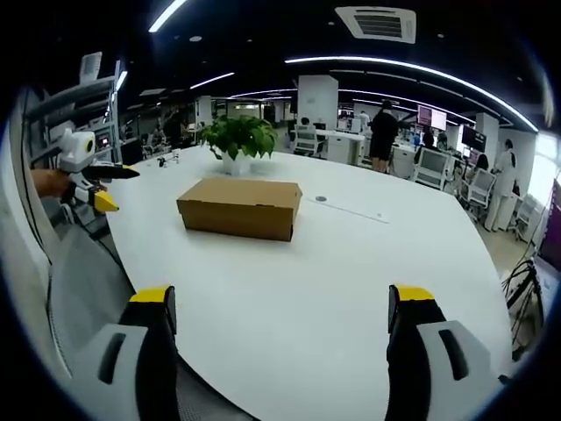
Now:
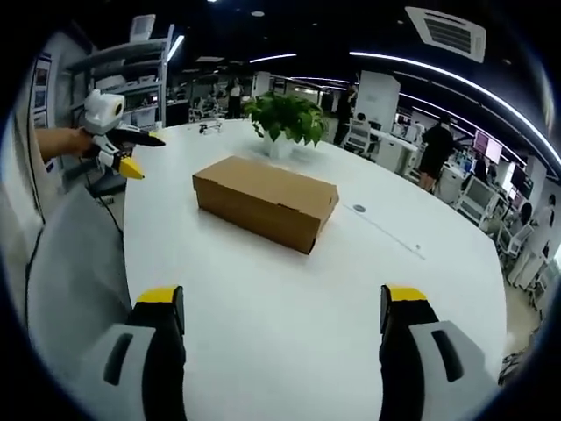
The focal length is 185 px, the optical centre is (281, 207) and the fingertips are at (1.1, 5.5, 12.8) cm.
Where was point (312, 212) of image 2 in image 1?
[284, 205]
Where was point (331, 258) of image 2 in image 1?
[308, 241]
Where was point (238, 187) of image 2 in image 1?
[219, 200]
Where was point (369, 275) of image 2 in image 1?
[343, 249]
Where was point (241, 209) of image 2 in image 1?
[223, 218]
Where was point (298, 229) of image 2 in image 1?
[275, 223]
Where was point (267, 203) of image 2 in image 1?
[247, 207]
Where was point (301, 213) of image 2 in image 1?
[276, 207]
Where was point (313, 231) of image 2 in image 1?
[288, 220]
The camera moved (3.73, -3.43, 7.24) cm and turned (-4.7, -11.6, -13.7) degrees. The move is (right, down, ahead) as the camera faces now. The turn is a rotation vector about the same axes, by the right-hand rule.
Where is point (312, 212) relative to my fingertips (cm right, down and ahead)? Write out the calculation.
In image 1: (284, 205)
Lens distortion: small
With the camera's turn undone = (284, 205) rotated by (4.7, 11.6, 13.7) degrees = (324, 195)
Parallax in y = 195 − 212 = -17 px
Pixels from centre = 195 − 207 = -12 px
Depth = (focal length × move down − pixels from centre × move ahead) ÷ parallax = (185 × (-3.43) − (-12) × 7.24) ÷ (-17) = (-634.55 − (-86.88)) ÷ (-17) = -547.67 ÷ (-17) = 32.2 cm
Right of the camera = (x − centre x) × depth ÷ focal length = (312 − 281) × 32.2 ÷ 185 = 5.4 cm
Down from the camera = (y − centre y) × depth ÷ focal length = (212 − 207) × 32.2 ÷ 185 = 0.9 cm
Offset = (right, down, depth) − fingertips = (5.4, 0.9, 32.2) − (1.1, 5.5, 12.8) = (4.3, -4.6, 19.4) cm
Between the fingers? no
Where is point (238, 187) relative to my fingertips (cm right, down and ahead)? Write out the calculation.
In image 1: (219, 200)
Lens distortion: too large to triangulate
Depth ≈ 35.7 cm
Right of the camera = (x − centre x) × depth ÷ focal length = (238 − 281) × 35.7 ÷ 185 = -8.3 cm
Down from the camera = (y − centre y) × depth ÷ focal length = (187 − 207) × 35.7 ÷ 185 = -3.9 cm
Offset = (right, down, depth) − fingertips = (-8.3, -3.9, 35.7) − (1.1, 5.5, 12.8) = (-9.4, -9.4, 22.9) cm
Between the fingers? no
